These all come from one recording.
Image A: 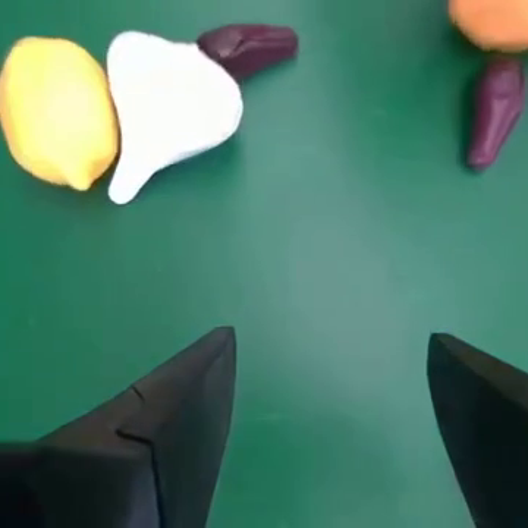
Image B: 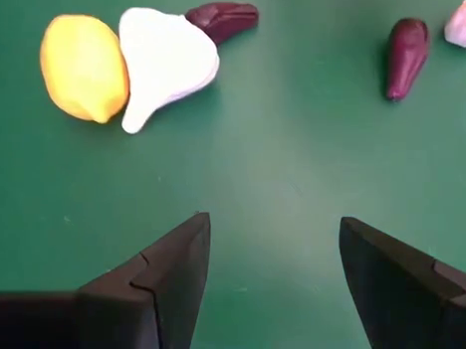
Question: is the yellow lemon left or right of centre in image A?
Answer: Left.

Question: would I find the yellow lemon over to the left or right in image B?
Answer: Left.

